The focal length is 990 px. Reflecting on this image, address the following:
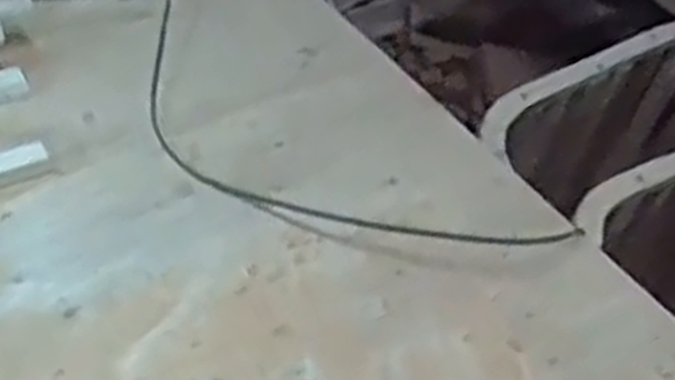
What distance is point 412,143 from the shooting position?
38.33 inches

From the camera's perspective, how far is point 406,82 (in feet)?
3.39

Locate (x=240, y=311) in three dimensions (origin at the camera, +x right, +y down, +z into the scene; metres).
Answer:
(-0.080, 0.100, 0.816)

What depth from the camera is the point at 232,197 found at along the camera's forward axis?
907 mm

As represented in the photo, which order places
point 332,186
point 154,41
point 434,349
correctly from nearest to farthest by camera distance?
1. point 434,349
2. point 332,186
3. point 154,41

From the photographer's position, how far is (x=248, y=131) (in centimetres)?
97.1

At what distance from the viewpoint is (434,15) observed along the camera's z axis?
6.614 feet

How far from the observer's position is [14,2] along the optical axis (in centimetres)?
99.0

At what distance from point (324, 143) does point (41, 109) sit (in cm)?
27.9

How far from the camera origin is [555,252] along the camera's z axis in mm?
861

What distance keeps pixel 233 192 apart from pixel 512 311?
27.2cm

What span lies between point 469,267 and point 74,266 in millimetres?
336

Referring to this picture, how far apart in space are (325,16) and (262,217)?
1.042 feet

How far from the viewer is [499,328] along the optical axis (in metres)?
0.83

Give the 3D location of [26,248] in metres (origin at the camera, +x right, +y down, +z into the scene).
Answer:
(-0.265, 0.050, 0.833)

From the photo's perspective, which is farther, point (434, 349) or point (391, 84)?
point (391, 84)

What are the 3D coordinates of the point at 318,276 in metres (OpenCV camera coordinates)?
(-0.016, 0.074, 0.851)

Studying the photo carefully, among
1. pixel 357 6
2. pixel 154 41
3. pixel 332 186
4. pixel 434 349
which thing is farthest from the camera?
pixel 357 6

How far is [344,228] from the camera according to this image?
2.908 ft

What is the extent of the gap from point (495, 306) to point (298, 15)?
43.4cm

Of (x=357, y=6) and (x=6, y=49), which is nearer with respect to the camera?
(x=6, y=49)

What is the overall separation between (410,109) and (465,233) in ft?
0.52

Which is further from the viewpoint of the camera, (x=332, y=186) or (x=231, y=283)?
(x=332, y=186)
